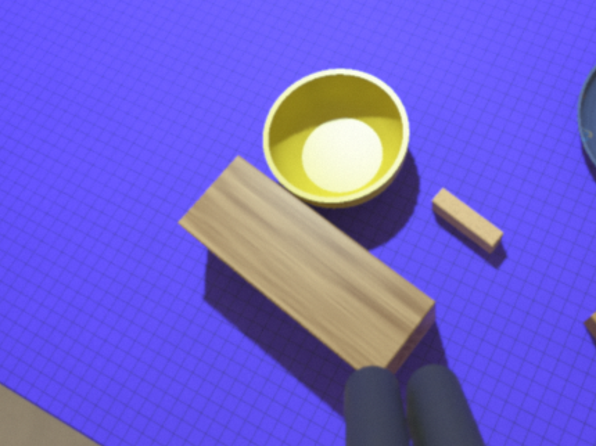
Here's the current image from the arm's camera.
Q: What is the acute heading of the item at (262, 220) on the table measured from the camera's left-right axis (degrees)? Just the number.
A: 41
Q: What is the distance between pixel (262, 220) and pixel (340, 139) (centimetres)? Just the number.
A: 10.3
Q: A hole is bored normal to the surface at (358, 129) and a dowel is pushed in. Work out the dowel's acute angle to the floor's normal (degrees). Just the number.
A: 1
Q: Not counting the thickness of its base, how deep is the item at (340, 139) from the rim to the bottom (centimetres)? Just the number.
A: 3.5
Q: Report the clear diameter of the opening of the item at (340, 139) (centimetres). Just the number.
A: 9.1
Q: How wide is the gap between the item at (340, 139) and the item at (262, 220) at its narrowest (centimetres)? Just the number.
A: 0.5
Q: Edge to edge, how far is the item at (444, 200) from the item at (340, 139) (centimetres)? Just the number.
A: 2.9
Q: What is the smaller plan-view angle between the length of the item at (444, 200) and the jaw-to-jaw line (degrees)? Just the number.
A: 42
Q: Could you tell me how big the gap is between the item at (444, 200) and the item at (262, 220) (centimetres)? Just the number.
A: 5.7
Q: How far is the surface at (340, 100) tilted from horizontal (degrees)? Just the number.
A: 53
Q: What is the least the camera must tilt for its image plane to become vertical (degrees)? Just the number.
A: 68
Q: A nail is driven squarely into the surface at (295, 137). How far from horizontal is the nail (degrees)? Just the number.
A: 46
